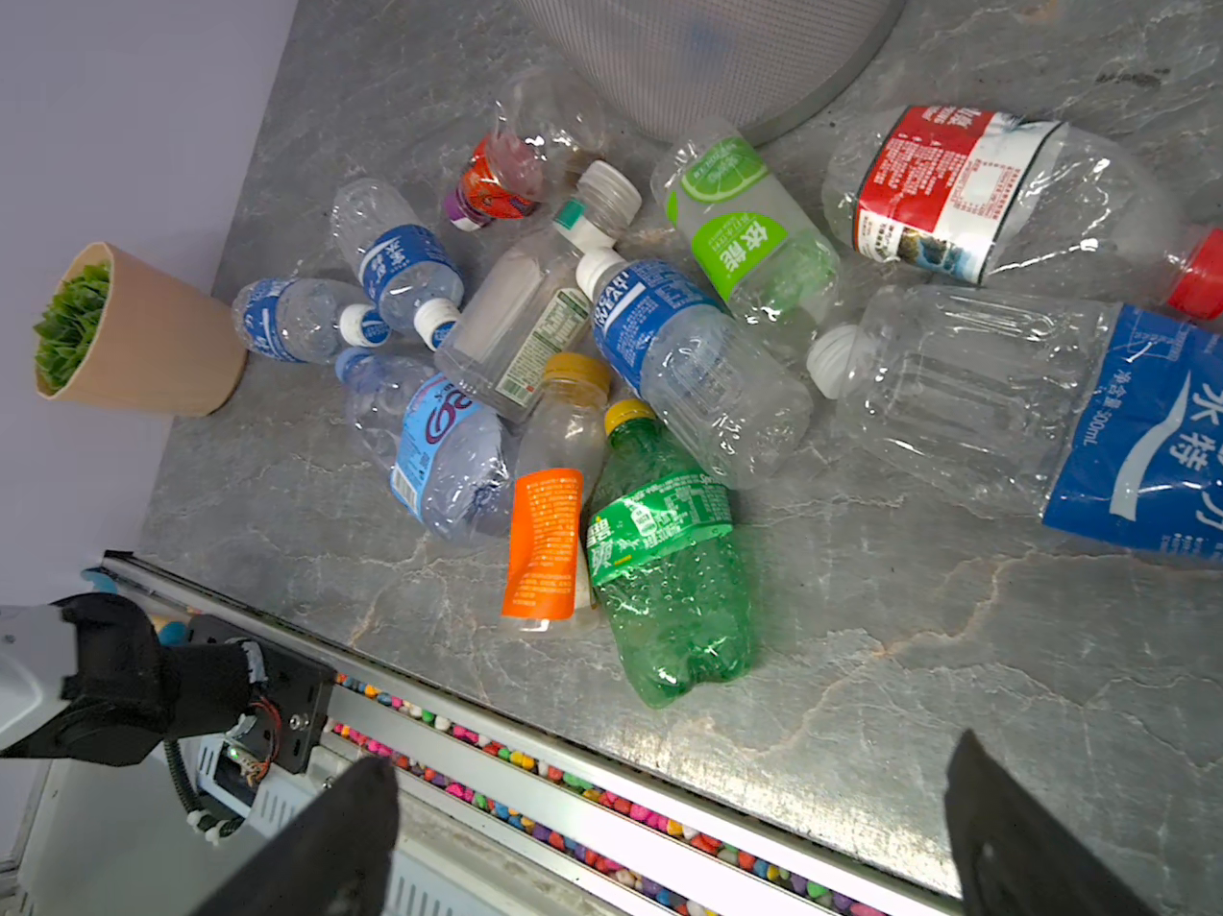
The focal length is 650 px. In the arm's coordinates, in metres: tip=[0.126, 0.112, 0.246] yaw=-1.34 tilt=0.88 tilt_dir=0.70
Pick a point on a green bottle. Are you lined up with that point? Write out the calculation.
Green bottle: pixel (671, 585)
Where the gripper would land, going straight down: (918, 681)
Gap right in the picture ≈ -0.105 m
Gap up in the picture ≈ 0.042 m
Picture right, in the arm's axes = (cos(yaw), sin(yaw)) = (cos(-1.34), sin(-1.34)) = (0.229, -0.973)
Picture up, in the arm's axes = (-sin(yaw), cos(yaw)) = (0.973, 0.229)
Move = gap right * picture right + gap up * picture up = -0.105 * (0.229, -0.973) + 0.042 * (0.973, 0.229) = (0.017, 0.112) m
New position = tip + move = (0.126, 0.112) + (0.017, 0.112) = (0.143, 0.224) m
Distance to move = sqrt(0.017^2 + 0.112^2) = 0.113 m
Lined up (within 0.02 m)? 0.113 >= 0.02, so no
